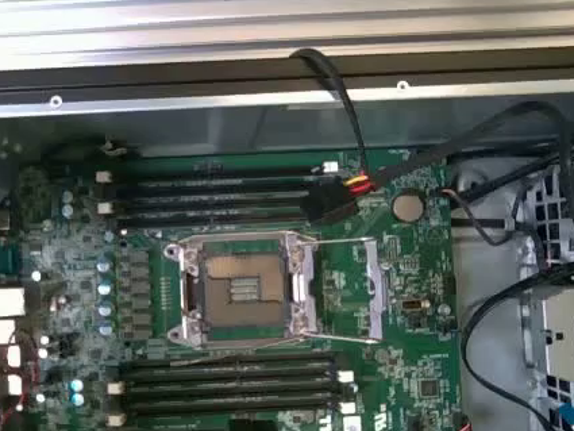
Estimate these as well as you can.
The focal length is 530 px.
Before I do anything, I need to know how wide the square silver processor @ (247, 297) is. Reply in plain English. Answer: I'd put it at 8.6cm.
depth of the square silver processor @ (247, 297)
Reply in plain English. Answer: Maybe 36.0cm.
